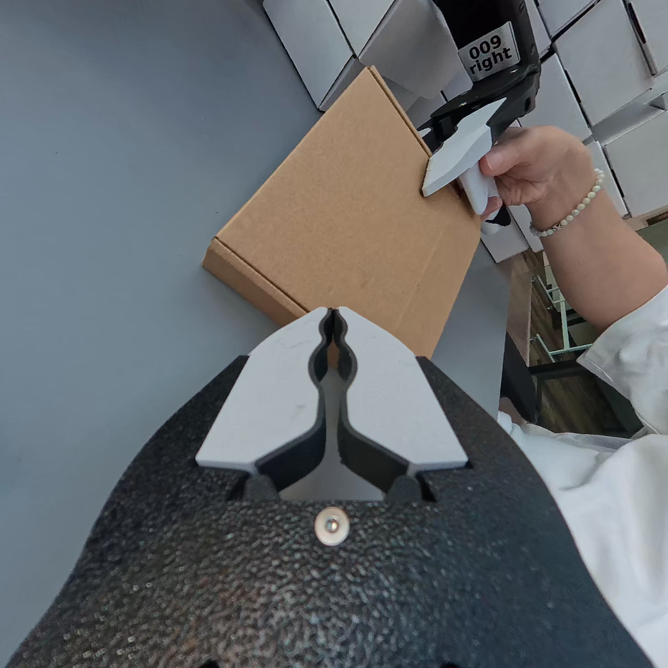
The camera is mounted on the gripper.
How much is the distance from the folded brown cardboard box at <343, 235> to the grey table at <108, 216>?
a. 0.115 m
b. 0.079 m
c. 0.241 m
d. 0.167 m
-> a.
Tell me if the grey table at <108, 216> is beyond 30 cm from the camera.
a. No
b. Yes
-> a.
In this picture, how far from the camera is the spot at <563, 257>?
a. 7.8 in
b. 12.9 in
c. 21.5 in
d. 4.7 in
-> b.
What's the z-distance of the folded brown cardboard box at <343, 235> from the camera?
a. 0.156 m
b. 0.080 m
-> a.
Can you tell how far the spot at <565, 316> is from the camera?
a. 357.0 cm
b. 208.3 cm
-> a.
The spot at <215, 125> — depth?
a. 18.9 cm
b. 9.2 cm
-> a.
